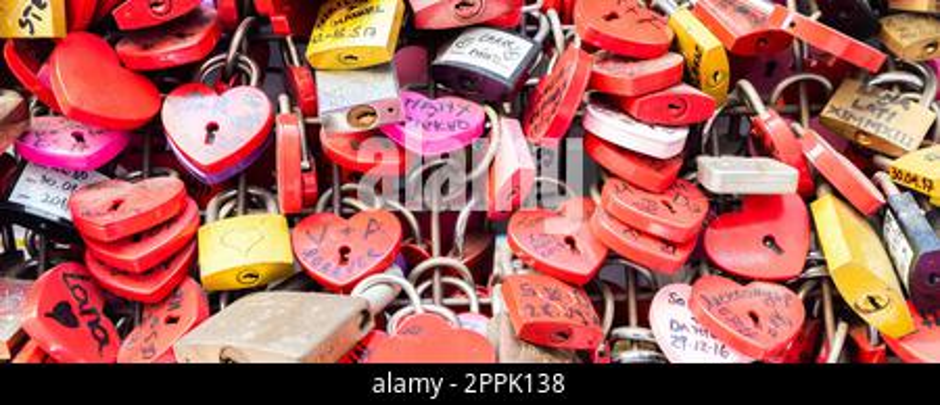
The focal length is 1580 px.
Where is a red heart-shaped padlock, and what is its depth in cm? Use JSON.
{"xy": [748, 314], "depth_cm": 58.0}
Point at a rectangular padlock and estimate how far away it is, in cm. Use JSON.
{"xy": [278, 330], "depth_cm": 52.7}
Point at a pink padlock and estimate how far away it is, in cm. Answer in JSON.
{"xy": [69, 145], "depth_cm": 61.1}
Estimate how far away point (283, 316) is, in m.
0.538
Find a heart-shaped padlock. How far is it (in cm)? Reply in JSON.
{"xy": [126, 207], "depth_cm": 59.4}
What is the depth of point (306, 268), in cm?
59.6
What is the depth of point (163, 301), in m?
0.599
